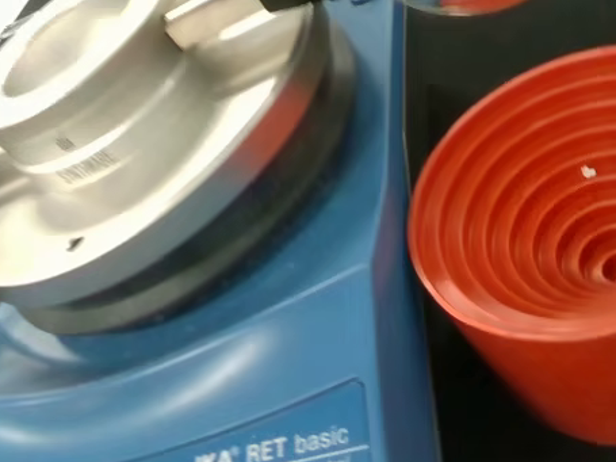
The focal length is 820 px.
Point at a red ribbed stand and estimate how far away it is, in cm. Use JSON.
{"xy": [590, 237], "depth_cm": 23.4}
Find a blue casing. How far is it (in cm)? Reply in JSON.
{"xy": [297, 373], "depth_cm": 19.7}
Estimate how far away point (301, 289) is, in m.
0.211
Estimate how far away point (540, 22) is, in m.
0.338
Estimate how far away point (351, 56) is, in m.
0.266
